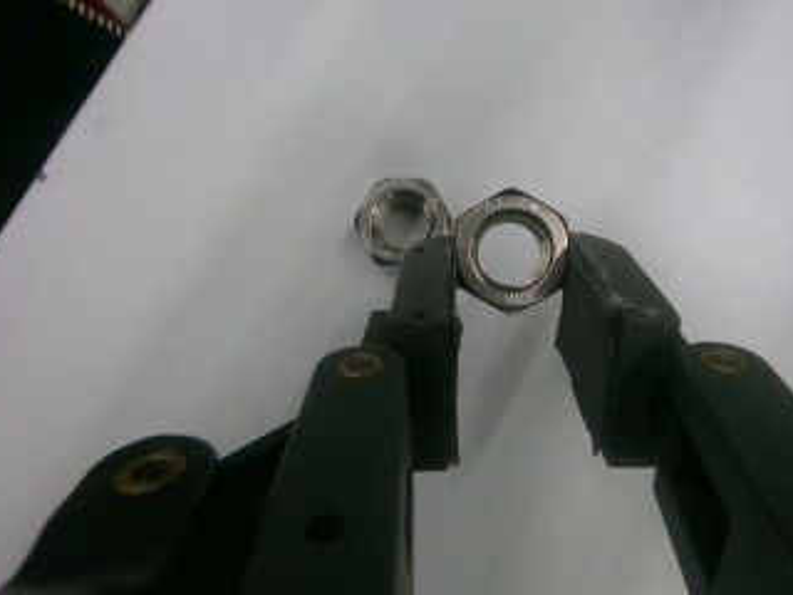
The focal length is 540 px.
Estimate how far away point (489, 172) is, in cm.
13.7
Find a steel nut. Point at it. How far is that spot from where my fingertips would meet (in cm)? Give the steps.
Where the fingertips would meet: at (515, 328), depth ≈ 11.2 cm
Steel nut: at (402, 197), depth ≈ 12.6 cm
Forward = object depth − fingertip depth = 12.6 − 11.2 = 1.4 cm
Right of the fingertips ≈ -2.5 cm
Down from the fingertips ≈ -3.0 cm
Straight-line distance = √(forward² + right² + down²) = √(1.4² + (-2.5)² + (-3.0)²) = 4.1 cm
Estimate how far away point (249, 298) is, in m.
0.13
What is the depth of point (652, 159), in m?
0.14
